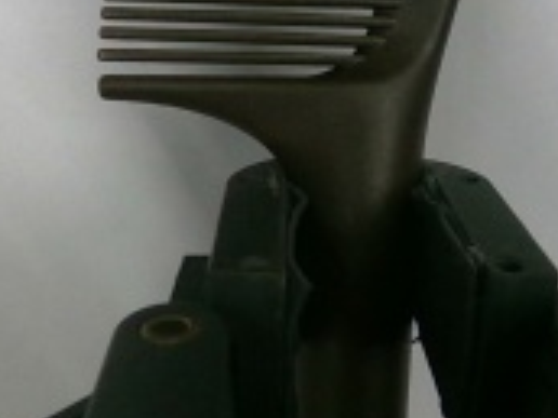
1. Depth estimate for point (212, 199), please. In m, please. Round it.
~0.13 m
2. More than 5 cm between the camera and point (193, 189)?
Yes
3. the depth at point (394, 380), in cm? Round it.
~10 cm
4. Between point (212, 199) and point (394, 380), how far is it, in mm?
~49 mm
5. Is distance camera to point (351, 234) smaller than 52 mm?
No
